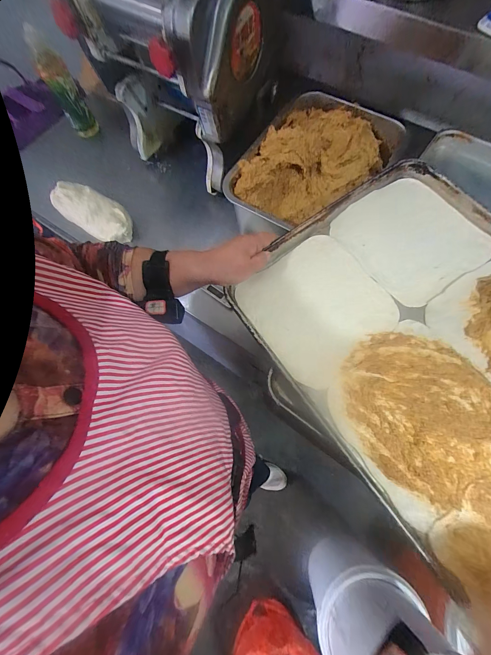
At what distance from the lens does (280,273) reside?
43.4 cm

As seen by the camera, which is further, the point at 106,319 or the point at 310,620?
the point at 310,620

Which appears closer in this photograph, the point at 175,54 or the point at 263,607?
the point at 175,54

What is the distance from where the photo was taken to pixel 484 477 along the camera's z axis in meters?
0.328

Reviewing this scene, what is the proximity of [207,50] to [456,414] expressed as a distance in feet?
1.925

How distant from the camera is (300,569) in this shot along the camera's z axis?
1052 mm

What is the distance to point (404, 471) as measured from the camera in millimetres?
335

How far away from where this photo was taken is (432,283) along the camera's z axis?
411 millimetres

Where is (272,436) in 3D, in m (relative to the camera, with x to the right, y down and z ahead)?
(0.119, 0.477, 1.218)

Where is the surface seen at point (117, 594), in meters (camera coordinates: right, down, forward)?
(-0.070, 0.146, 0.153)

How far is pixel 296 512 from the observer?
1.202 metres

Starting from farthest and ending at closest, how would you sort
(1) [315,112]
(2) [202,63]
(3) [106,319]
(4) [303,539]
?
(4) [303,539]
(1) [315,112]
(2) [202,63]
(3) [106,319]

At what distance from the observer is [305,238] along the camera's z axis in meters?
0.445

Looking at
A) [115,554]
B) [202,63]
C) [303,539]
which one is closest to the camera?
[115,554]

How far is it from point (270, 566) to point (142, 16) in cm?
157.7

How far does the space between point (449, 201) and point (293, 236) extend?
0.879 ft

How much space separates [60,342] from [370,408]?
13.69 inches

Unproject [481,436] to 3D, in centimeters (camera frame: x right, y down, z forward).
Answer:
(29.0, 13.3, 34.2)

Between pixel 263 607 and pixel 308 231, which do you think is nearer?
pixel 308 231

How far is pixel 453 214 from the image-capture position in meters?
0.448

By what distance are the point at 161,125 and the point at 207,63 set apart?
47.4 cm

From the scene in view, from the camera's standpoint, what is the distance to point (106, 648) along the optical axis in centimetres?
14.1

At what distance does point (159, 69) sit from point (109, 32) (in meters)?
0.168
